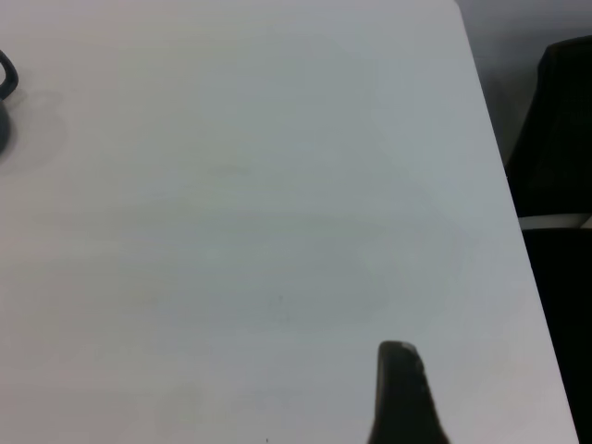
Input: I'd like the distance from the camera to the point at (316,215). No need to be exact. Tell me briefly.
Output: Approximately 543 mm.
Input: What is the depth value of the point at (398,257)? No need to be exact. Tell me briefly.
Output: Looks like 525 mm.
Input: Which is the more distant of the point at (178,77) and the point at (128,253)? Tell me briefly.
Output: The point at (178,77), it's more distant.
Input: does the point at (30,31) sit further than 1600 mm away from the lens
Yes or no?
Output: no
